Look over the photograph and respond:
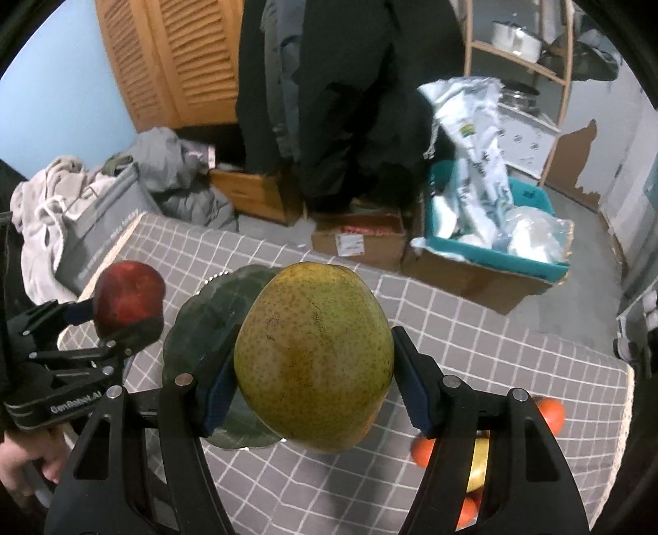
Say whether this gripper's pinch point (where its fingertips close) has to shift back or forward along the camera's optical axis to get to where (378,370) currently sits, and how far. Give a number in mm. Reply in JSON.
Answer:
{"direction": "back", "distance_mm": 46}

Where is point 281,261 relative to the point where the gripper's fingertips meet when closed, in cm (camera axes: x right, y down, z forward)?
(-5.8, -4.3, 25.8)

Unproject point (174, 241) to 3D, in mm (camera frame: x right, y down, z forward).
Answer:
(-286, -50, 448)

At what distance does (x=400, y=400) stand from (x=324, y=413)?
0.231 metres

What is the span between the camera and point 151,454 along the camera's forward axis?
0.221 metres

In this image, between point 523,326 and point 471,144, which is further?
point 471,144

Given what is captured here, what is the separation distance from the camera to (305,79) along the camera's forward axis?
37.2 centimetres

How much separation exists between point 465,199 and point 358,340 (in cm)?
48.1

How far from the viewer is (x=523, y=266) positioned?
38.0 centimetres

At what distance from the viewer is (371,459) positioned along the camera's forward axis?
21.8 cm

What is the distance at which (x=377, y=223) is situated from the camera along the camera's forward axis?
75.2 cm

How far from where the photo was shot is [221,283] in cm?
36.5

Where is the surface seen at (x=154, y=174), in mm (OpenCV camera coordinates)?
(-522, -293, 650)

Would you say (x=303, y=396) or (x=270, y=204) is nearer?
(x=303, y=396)

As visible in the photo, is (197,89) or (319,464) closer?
(319,464)

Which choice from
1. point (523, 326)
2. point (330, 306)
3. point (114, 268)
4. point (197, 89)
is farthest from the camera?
point (197, 89)

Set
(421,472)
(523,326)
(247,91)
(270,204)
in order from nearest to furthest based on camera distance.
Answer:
(421,472) → (523,326) → (247,91) → (270,204)

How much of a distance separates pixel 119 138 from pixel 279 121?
0.897 m

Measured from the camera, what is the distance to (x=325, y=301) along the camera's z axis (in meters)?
0.088

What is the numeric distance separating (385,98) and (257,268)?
0.437 m

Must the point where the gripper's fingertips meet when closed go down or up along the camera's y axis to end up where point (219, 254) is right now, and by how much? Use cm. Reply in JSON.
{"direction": "up", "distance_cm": 5.8}

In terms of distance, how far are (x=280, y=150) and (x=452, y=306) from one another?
1.644 ft

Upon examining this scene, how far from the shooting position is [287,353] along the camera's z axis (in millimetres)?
78

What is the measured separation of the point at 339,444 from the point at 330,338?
0.160 feet

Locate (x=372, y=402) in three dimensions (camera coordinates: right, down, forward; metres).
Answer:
(0.020, 0.050, 0.082)

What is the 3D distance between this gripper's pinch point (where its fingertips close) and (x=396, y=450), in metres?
0.217

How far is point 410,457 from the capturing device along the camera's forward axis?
218mm
